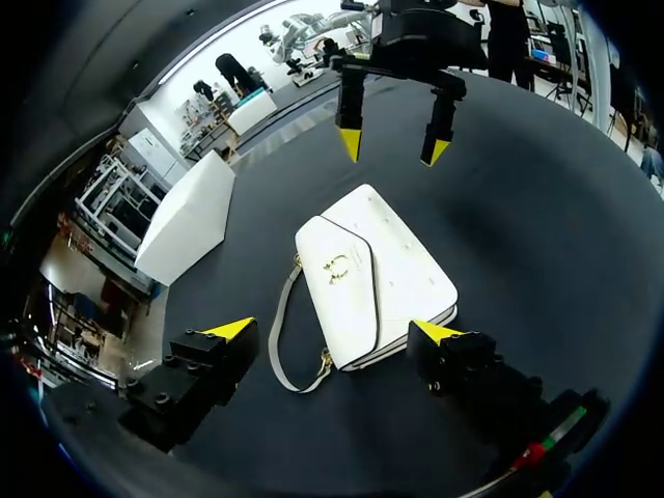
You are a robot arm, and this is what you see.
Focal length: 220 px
The surface at (172, 177) lies at roughly 3.72 m from the camera.
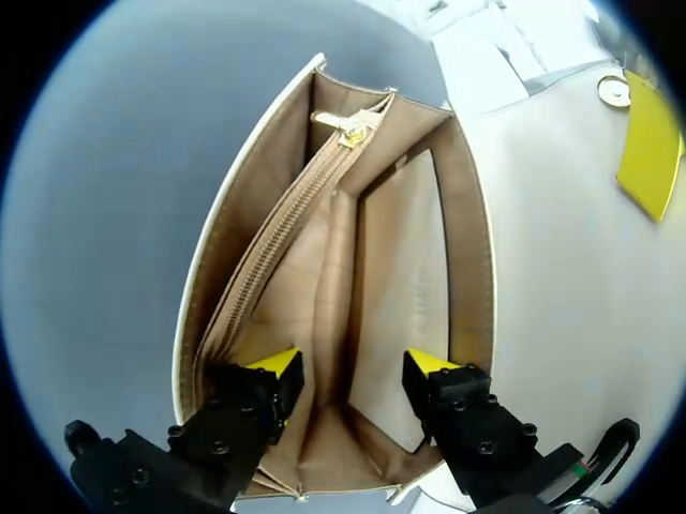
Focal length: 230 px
The surface at (495, 168) lies at roughly 0.30 m from the camera.
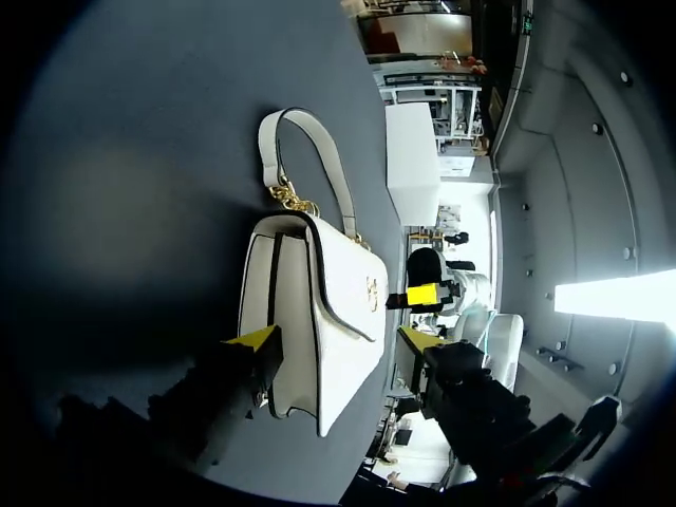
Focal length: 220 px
The surface at (358, 368) lies at roughly 0.17 m from the camera.
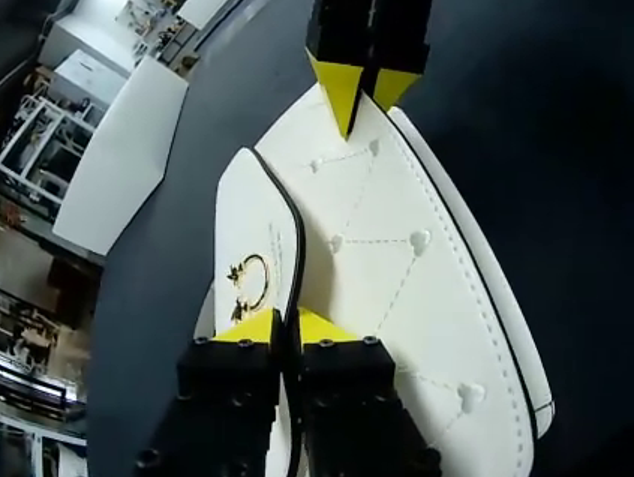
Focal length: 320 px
The surface at (447, 110) lies at roughly 0.17 m from the camera.
